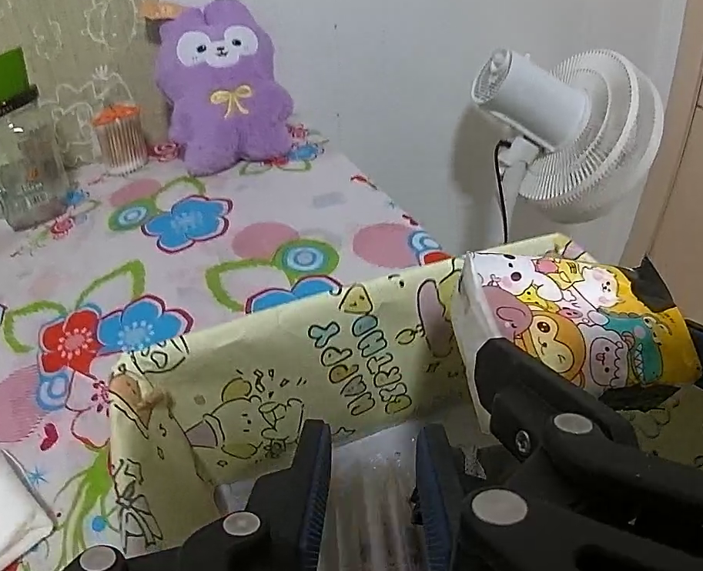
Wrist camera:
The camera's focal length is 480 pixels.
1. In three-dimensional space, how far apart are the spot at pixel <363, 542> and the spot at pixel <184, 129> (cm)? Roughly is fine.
43
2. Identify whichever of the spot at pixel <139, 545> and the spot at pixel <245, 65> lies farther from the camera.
spot at pixel <245, 65>
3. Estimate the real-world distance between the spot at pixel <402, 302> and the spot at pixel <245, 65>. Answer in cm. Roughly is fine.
40
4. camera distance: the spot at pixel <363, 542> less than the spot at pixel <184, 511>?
nope
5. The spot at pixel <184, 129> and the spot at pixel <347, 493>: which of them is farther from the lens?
spot at pixel <184, 129>
